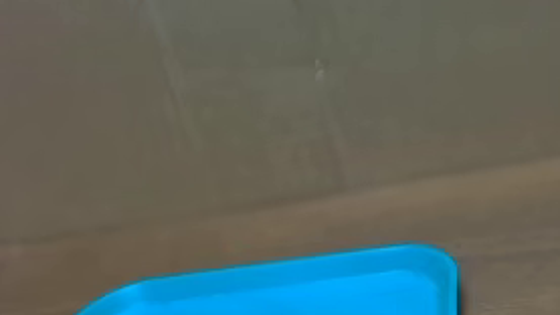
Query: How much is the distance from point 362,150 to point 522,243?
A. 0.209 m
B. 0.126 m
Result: A
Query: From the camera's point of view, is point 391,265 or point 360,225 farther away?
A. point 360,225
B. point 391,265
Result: A
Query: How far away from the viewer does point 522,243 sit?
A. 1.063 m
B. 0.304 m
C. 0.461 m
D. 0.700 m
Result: C
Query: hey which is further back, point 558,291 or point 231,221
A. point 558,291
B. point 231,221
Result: B
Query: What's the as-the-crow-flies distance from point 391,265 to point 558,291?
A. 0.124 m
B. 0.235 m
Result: A
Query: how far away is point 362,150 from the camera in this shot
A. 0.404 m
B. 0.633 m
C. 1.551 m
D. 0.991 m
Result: B
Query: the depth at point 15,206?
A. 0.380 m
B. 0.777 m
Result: B
